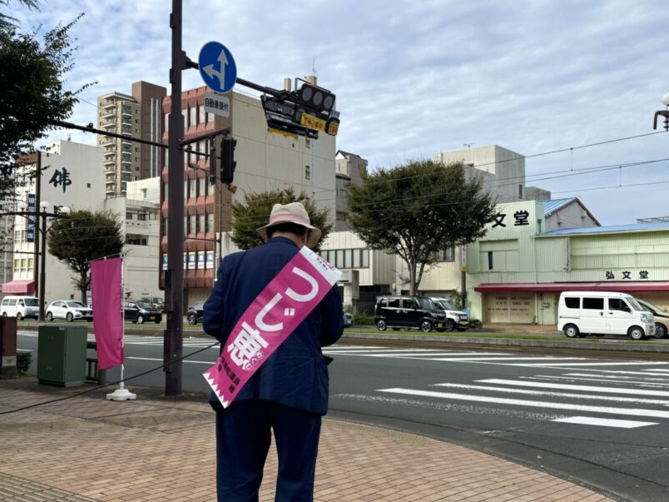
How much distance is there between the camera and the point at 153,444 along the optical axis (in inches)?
289

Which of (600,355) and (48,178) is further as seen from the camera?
(48,178)

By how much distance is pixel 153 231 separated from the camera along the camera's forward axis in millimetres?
74000

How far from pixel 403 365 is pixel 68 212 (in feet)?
174

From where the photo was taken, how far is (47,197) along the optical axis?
2818 inches

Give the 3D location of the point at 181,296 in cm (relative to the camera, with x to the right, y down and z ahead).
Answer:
(-248, 74, 1146)

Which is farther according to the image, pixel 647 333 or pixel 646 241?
pixel 646 241

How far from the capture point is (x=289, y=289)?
9.57 ft

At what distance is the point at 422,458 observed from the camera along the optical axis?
6.92 meters

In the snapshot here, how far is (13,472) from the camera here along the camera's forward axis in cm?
598

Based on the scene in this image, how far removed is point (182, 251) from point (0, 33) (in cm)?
499

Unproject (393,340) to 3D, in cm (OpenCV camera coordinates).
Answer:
(233, 355, 2819)

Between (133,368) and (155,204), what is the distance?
59.7m

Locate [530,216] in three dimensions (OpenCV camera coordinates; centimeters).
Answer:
(1240, -216, 4485)

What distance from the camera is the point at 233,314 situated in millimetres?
3032

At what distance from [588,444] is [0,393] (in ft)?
30.3

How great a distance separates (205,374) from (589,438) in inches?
258

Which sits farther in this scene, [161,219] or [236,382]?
[161,219]

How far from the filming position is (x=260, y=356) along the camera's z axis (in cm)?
282

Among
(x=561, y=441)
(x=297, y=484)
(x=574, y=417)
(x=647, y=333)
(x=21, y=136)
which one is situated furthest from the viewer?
(x=647, y=333)

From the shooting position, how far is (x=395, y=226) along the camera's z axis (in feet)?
135

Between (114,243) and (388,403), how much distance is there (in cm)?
4626

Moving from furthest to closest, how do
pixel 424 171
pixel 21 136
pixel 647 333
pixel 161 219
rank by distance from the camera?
1. pixel 161 219
2. pixel 424 171
3. pixel 647 333
4. pixel 21 136
